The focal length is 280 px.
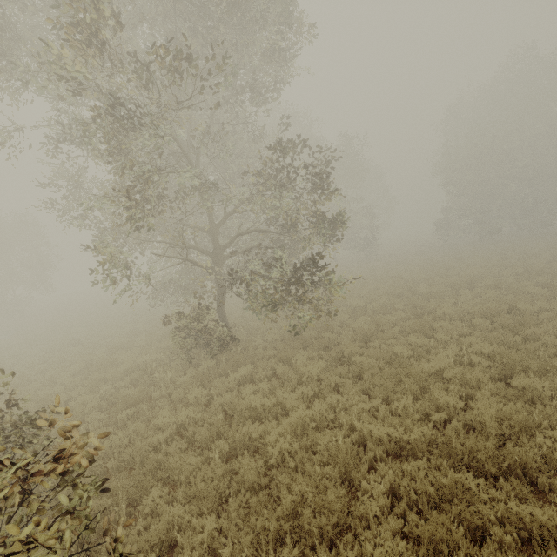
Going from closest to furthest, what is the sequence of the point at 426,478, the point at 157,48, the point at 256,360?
the point at 426,478
the point at 157,48
the point at 256,360

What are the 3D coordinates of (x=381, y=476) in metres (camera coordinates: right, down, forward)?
(1.85, 3.55, 4.99)

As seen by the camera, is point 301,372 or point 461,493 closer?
point 461,493

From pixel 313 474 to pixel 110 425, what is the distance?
626 cm

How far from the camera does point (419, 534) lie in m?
3.90

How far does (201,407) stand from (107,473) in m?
2.47

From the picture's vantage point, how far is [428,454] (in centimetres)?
523

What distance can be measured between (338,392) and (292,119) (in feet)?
97.1

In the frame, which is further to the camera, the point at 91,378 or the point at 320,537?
the point at 91,378

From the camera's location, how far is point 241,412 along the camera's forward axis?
713 cm

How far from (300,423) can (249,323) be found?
372 inches

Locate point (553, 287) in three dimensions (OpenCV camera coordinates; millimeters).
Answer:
(12162, 403, 12297)

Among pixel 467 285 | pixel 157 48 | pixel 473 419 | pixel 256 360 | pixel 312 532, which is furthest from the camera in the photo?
pixel 467 285

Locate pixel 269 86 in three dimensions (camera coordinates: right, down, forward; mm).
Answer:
(-415, -8721, 12656)

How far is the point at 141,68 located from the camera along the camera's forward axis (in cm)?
704

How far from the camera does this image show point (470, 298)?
13.3 metres

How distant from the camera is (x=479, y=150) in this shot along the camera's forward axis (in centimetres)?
2827

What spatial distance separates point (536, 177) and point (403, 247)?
1480 cm

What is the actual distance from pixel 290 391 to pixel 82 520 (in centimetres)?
566

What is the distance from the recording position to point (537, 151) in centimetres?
2788

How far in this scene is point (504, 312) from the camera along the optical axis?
11.0 meters

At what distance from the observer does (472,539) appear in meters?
3.93

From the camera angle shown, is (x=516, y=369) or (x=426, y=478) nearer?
(x=426, y=478)
